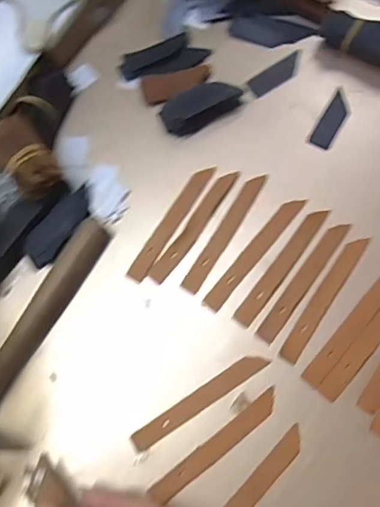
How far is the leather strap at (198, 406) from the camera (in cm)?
39.7
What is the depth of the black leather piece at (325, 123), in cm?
46.5
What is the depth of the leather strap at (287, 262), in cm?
42.5
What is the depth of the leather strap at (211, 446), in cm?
38.6
